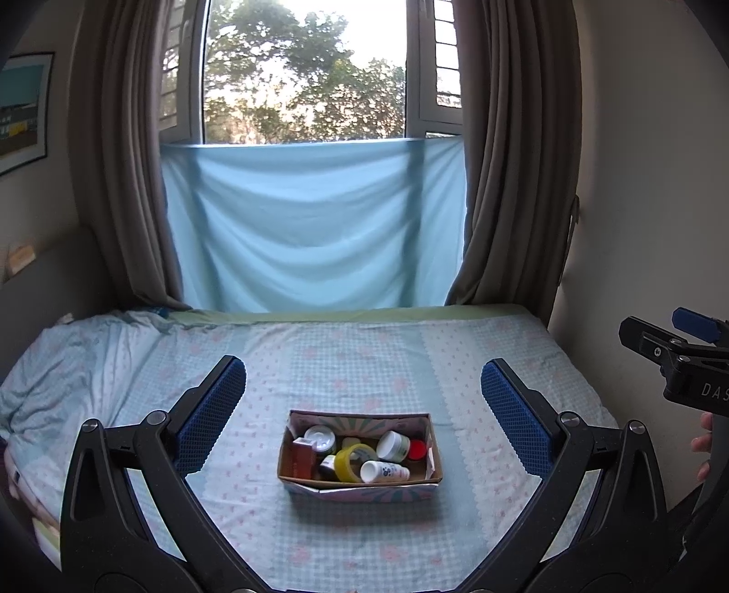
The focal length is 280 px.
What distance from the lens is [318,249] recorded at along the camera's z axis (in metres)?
1.139

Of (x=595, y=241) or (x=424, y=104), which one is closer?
(x=595, y=241)

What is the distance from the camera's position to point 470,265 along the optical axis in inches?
39.75

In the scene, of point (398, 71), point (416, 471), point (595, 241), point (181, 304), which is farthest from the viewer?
point (181, 304)

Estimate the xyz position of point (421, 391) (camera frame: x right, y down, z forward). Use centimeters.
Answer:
(15.7, 30.5, 72.4)

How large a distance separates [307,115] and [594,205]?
1148 mm

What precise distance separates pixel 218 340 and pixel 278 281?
0.390 m

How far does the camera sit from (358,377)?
77.2 cm

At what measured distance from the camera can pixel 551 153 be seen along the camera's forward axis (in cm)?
72.4

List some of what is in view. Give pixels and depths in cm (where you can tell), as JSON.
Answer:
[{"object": "wall", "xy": [646, 205]}, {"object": "red carton", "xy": [302, 457], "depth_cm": 47.9}, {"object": "yellow tape roll", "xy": [345, 461], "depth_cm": 46.8}, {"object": "bed", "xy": [346, 356], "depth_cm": 84.3}, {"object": "small cardboard box", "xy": [428, 475], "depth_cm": 47.5}]

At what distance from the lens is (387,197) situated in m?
1.066

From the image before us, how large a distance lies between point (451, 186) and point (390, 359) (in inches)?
27.71

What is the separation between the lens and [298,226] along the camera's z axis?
1.092 meters

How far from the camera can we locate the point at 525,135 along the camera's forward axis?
71.2 centimetres

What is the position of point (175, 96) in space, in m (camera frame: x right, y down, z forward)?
(-0.867, -0.846, 0.849)

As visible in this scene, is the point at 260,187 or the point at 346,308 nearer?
the point at 260,187

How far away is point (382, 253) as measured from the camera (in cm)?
116.6

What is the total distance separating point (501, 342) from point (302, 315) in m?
0.725
